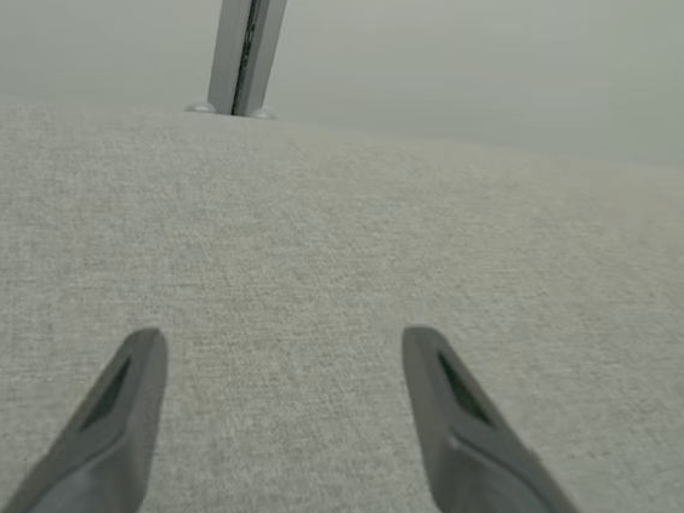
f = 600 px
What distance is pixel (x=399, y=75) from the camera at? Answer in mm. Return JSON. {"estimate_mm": 718}
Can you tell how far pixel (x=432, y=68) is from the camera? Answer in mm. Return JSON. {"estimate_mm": 727}
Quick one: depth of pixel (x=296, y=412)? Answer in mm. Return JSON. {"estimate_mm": 155}
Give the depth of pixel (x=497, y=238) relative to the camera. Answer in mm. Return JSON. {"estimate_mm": 267}
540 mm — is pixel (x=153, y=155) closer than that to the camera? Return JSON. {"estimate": true}
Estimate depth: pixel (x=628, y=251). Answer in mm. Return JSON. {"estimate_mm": 290}
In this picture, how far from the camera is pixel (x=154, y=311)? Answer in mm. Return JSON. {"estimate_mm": 171}
